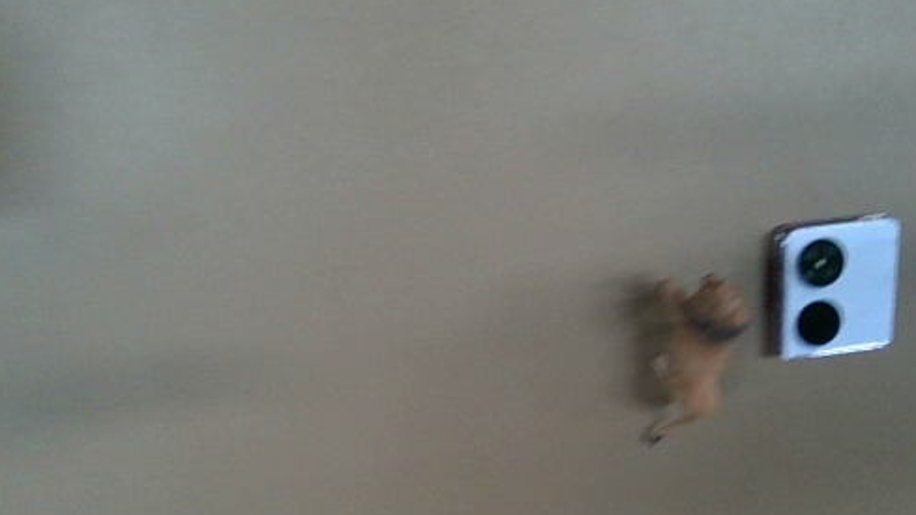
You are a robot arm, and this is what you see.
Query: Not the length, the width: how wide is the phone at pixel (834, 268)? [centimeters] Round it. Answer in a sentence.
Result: To grasp the phone at pixel (834, 268), the gripper must open about 8 centimeters.
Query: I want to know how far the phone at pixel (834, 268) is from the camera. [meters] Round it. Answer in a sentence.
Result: The phone at pixel (834, 268) sits 0.46 meters from the camera.
